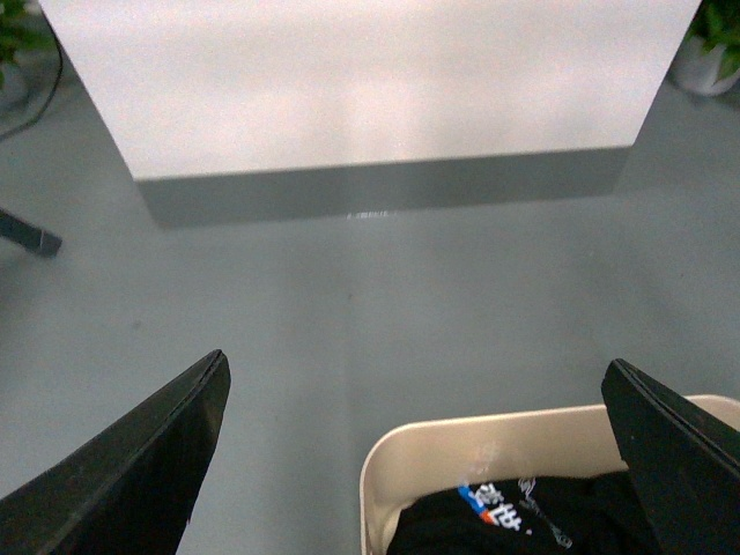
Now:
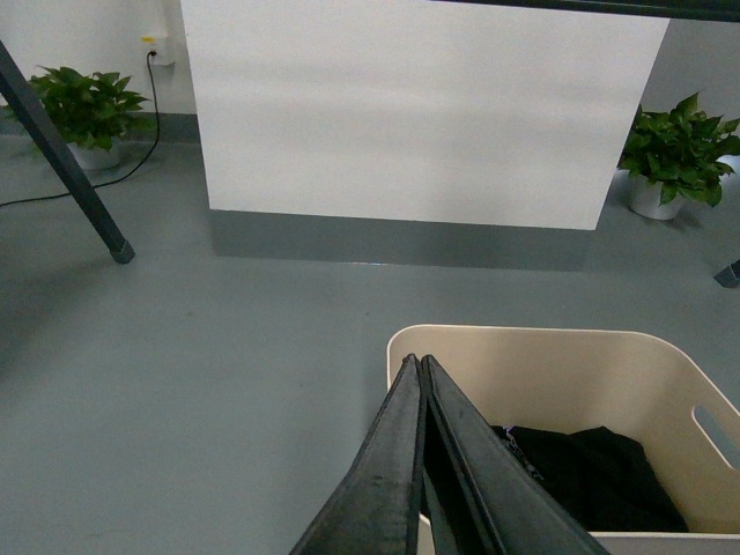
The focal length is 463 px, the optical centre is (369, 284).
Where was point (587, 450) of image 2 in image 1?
[635, 520]
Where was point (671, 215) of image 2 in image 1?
[725, 87]
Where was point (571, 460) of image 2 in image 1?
[613, 530]
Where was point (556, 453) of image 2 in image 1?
[593, 520]
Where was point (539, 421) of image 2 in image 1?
[570, 469]
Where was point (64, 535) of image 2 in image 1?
out of view
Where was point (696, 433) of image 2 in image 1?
out of view
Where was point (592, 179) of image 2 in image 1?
[637, 81]
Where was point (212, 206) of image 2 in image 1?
[135, 175]
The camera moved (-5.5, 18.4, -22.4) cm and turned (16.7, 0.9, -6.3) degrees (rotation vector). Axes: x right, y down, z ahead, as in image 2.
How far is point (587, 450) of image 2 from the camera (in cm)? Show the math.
Same point in image 1: (635, 520)
Lens distortion: small
With the camera's turn undone = (635, 520) rotated by (-16.7, -0.9, 6.3) degrees = (646, 761)
Disparity in y = 761 - 450 = 311 px
Pixels from centre = 761 - 284 = 477 px
Depth = (focal length * move down - pixels from centre * move ahead) / disparity = (463 * 18.4 - 477 * (-22.4)) / 311 = (8519.2 - (-10684.8)) / 311 = 19204 / 311 = 61.7 cm
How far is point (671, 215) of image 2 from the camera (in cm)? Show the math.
Same point in image 1: (725, 87)
Lens distortion: small
With the camera's turn undone = (725, 87) rotated by (-16.7, -0.9, 6.3) degrees = (703, 269)
Disparity in y = 269 - 215 = 54 px
Pixels from centre = 269 - 284 = -15 px
Depth = (focal length * move down - pixels from centre * move ahead) / disparity = (463 * 18.4 - (-15) * (-22.4)) / 54 = (8519.2 - 336) / 54 = 8183.2 / 54 = 151.5 cm
